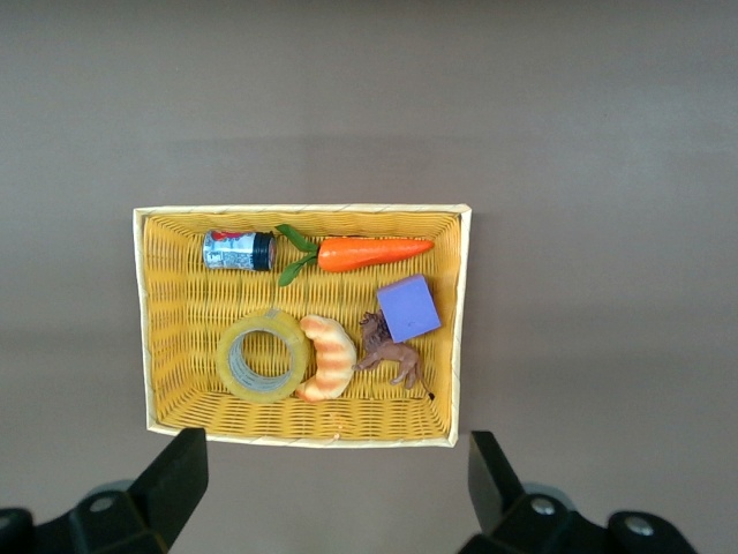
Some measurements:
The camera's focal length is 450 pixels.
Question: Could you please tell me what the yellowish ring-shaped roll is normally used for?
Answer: Sticking or sealing things

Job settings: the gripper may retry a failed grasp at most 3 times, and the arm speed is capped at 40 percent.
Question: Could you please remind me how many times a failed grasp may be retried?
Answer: A failed grasp may be retried at most 3 times.

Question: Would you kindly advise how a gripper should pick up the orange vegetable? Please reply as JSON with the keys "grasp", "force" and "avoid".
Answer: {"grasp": "across the thick part of the orange body", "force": "gentle", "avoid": "pulling on the green leaves"}

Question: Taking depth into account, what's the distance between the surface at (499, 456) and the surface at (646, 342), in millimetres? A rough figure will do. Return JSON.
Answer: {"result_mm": 559}

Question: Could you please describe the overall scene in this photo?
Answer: A yellow woven basket with a pale rim sits on a plain grey surface and holds six items: a small can-shaped container, a carrot, a roll of tape, a curved bread-like item, a purple block and a brown lion figure. Two dark gripper fingers are visible at the bottom edge of the photo.

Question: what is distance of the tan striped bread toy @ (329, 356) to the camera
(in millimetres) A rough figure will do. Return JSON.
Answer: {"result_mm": 558}

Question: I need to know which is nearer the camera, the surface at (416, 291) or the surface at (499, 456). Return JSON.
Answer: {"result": "surface at (499, 456)"}

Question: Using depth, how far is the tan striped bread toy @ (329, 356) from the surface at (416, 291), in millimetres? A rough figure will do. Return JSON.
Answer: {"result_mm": 138}

